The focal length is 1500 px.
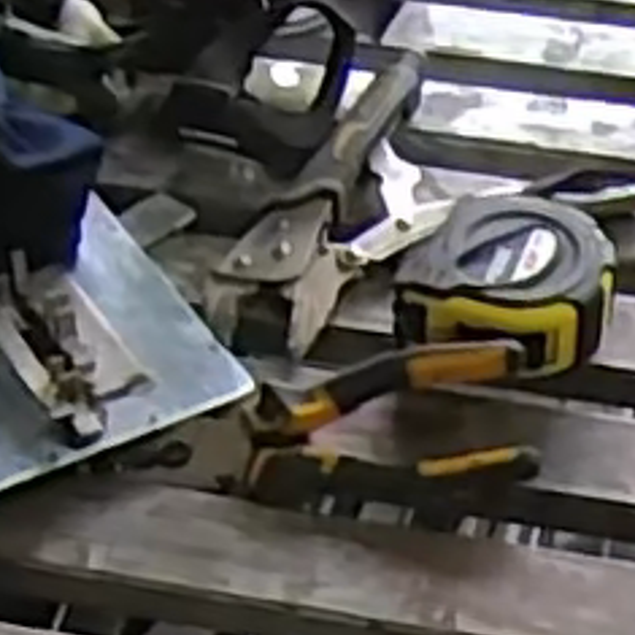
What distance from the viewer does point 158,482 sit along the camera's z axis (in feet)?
2.005

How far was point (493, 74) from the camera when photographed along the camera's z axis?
0.816 meters

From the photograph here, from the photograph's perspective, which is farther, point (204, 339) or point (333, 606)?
point (204, 339)

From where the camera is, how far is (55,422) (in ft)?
1.997

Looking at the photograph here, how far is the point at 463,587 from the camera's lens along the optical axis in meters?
0.568

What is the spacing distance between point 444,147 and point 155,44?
15.2 cm

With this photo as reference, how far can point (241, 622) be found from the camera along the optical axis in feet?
1.901

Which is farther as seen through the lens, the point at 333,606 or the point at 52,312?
the point at 52,312

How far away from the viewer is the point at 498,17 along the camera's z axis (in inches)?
33.44

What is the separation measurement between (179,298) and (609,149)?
0.805 feet

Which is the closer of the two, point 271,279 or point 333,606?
point 333,606

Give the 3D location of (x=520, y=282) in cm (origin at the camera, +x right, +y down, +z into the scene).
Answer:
(8.5, -1.5, 62.7)

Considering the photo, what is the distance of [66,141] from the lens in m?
0.667

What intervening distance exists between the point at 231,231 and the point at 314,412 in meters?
0.153

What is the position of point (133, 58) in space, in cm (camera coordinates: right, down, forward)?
(-8.9, -12.7, 75.3)

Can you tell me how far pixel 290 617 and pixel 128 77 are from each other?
0.328 m

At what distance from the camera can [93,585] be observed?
23.13 inches

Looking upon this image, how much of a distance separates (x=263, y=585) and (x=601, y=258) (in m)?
0.200

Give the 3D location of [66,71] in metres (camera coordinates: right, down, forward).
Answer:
(-0.125, -0.123, 0.773)

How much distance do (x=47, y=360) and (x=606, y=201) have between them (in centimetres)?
27.3

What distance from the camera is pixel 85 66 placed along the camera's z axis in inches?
30.45
